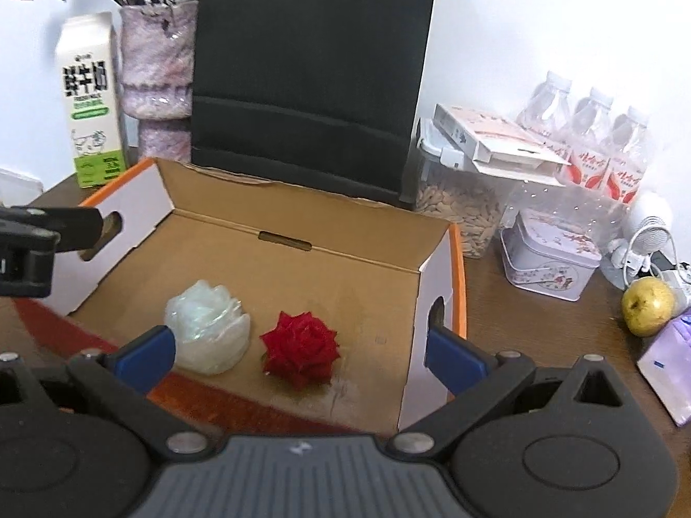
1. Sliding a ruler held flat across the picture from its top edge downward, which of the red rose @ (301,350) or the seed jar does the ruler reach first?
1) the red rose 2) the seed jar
2) the seed jar
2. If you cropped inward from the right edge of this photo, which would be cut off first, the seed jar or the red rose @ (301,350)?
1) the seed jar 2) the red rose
1) the seed jar
